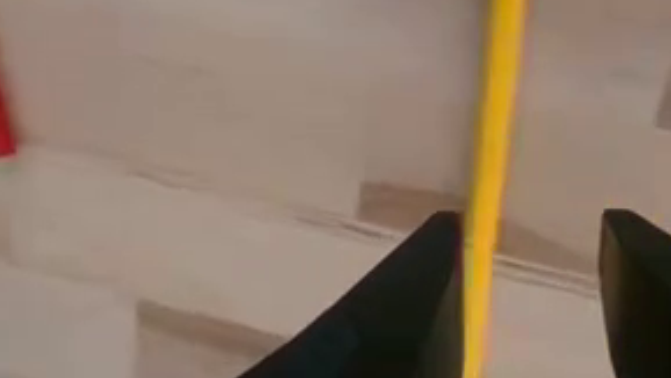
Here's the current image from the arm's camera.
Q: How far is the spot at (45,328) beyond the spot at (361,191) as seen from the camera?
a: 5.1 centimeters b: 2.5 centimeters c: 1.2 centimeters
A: a
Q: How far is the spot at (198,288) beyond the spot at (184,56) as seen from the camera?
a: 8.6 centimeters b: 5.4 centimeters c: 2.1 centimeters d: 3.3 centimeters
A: d
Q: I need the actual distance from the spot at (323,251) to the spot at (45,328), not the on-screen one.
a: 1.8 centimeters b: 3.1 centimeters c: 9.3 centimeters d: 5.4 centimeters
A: c
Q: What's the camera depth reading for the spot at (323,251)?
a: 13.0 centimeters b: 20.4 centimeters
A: b
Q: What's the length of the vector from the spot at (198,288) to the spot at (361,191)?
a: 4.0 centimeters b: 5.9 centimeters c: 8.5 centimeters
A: b
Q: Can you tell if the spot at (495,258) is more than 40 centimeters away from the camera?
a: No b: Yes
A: a
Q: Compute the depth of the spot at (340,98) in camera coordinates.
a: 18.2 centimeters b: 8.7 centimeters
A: a
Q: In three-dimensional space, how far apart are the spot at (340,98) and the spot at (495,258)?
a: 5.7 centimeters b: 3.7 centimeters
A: a
